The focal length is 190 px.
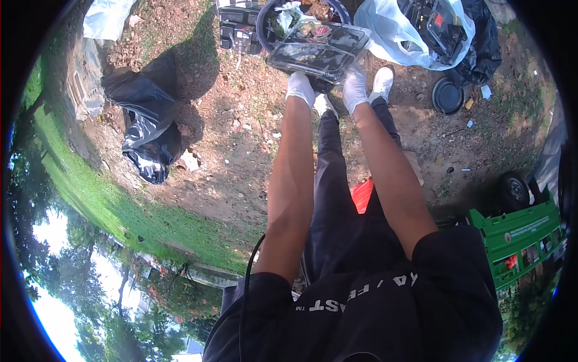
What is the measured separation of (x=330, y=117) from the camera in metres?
0.971

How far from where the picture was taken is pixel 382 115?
77.0 cm

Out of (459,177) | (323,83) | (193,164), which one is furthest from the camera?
(193,164)

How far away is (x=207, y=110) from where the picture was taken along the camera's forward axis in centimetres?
126.2

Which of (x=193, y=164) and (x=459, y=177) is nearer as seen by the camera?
(x=459, y=177)

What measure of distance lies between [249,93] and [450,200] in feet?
7.110

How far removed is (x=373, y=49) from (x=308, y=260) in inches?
41.36

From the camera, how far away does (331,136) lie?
0.858m

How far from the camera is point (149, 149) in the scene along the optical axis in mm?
1107

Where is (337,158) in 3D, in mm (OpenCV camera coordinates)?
(186, -113, 732)

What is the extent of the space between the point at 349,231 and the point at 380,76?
87.4cm

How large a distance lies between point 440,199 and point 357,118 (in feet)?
5.937

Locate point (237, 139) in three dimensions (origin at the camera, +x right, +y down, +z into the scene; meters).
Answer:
(-0.450, -0.386, 1.454)

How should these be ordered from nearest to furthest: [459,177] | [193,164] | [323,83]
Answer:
[323,83]
[459,177]
[193,164]

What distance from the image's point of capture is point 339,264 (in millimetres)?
417

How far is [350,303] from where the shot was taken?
0.206 metres

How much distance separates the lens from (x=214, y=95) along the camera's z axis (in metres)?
1.153

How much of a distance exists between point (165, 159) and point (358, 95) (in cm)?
144.1

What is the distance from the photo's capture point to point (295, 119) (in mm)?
357

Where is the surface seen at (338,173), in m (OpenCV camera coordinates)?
(0.175, -0.049, 0.678)

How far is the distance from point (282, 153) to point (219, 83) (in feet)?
3.517

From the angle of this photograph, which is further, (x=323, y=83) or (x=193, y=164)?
(x=193, y=164)

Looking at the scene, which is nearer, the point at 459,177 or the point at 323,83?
the point at 323,83
